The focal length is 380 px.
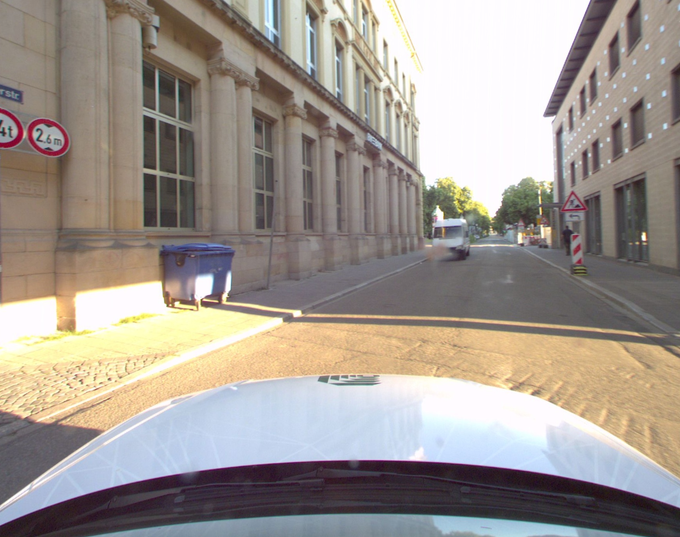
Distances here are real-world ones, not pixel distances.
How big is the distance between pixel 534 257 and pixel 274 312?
67.1 ft

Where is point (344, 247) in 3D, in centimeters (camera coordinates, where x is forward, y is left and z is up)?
(1775, -16, 102)

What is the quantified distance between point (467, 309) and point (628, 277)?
7.23 metres

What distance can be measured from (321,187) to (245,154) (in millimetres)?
5926

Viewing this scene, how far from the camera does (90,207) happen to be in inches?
247

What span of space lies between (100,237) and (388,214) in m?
21.0

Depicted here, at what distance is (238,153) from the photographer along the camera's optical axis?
33.1 feet

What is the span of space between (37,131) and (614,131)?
20143 millimetres

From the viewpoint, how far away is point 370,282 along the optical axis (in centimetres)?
1277

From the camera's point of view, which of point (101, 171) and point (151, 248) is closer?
point (101, 171)

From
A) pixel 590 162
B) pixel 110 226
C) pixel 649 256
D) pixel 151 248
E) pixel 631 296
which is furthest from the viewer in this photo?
pixel 590 162

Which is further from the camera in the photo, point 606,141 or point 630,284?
point 606,141

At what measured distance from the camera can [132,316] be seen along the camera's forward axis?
6948mm

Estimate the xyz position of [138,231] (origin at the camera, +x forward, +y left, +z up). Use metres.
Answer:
(7.12, 3.82, 0.71)

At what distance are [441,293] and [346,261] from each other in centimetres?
846

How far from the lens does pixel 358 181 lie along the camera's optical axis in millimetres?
18603

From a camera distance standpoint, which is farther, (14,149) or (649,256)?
(649,256)

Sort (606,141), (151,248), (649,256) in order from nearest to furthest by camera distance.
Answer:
(151,248) < (649,256) < (606,141)

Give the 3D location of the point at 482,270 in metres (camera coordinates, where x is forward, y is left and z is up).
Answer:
(15.16, -5.71, -0.04)

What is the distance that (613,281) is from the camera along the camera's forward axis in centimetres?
1074

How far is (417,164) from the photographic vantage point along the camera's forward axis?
34.2 metres

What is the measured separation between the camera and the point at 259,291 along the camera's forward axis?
10.3m

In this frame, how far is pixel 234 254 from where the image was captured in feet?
28.7
